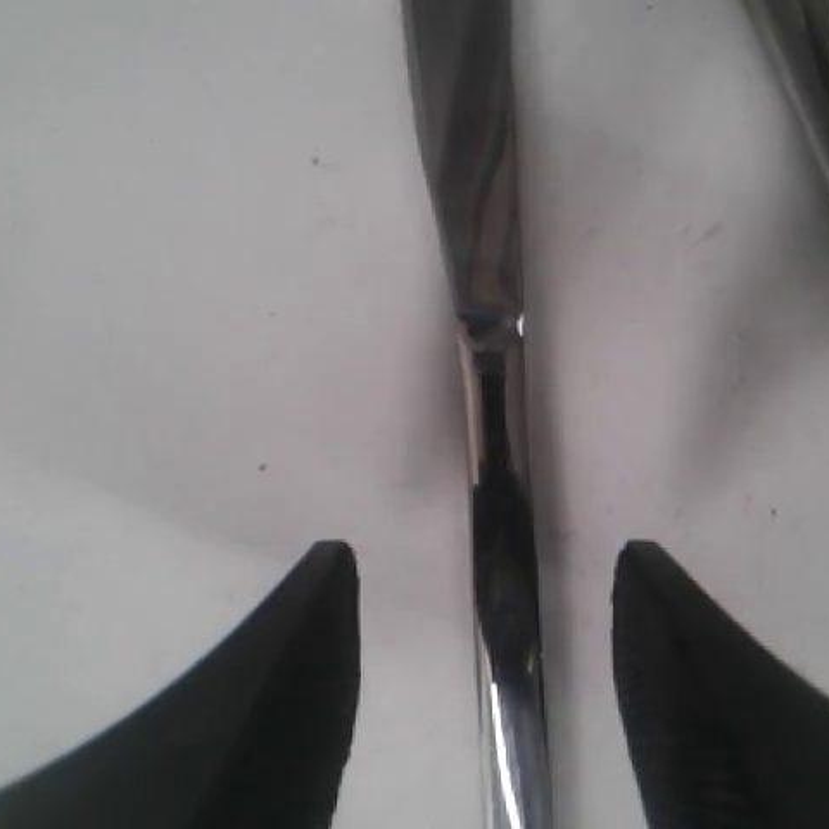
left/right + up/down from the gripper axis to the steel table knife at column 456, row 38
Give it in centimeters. left: 0.5, then up: 7.4
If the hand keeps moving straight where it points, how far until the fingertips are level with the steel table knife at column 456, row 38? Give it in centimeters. 4.6
